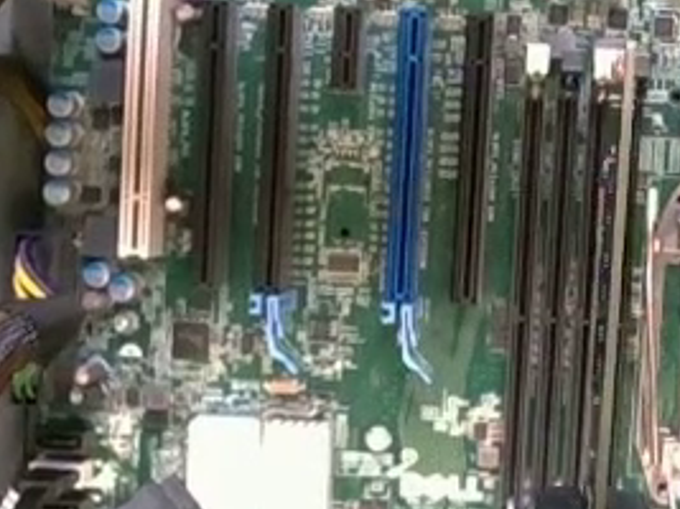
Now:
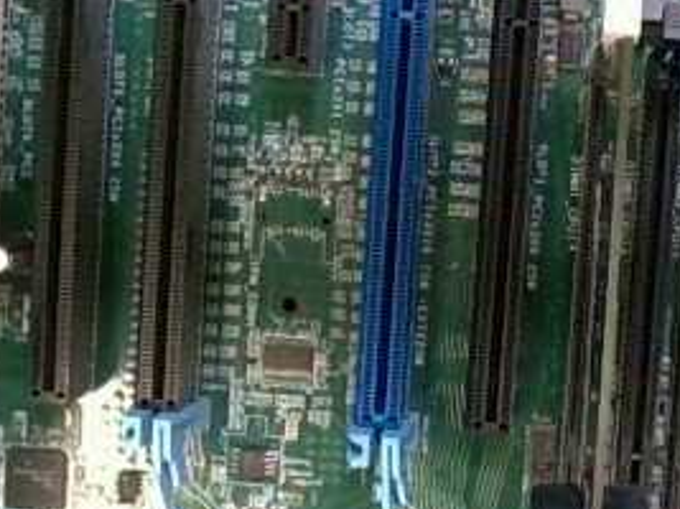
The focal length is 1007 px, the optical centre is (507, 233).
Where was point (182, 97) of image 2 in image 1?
[281, 108]
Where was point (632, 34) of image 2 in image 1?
[542, 68]
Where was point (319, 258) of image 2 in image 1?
[362, 203]
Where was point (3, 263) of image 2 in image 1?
[177, 207]
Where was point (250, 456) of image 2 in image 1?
[321, 325]
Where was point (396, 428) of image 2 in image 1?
[409, 302]
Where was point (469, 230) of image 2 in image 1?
[452, 185]
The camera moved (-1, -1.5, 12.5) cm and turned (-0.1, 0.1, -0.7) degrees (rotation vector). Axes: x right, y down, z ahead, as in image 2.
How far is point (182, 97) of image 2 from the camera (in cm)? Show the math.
In image 1: (281, 108)
Lens distortion: small
Corrected for the turn = (281, 108) rotated by (0.1, -0.1, 0.7) degrees = (281, 103)
Disparity in x = 281 - 182 = 99 px
Pixels from centre = 281 - 507 = -226 px
Depth = (focal length * move right - pixels from centre * move ahead) / disparity = (1007 * (-1) - (-226) * 12.5) / 99 = (-1007 - (-2825)) / 99 = 1818 / 99 = 18.4 cm
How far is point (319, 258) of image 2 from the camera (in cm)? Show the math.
In image 1: (362, 203)
Lens distortion: small
Corrected for the turn = (362, 203) rotated by (0.1, -0.1, 0.7) degrees = (361, 199)
Disparity in y = 199 - 258 = -59 px
Pixels from centre = 199 - 233 = -34 px
Depth = (focal length * move down - pixels from centre * move ahead) / disparity = (1007 * (-1.5) - (-34) * 12.5) / (-59) = (-1510.5 - (-425)) / (-59) = -1085.5 / (-59) = 18.4 cm
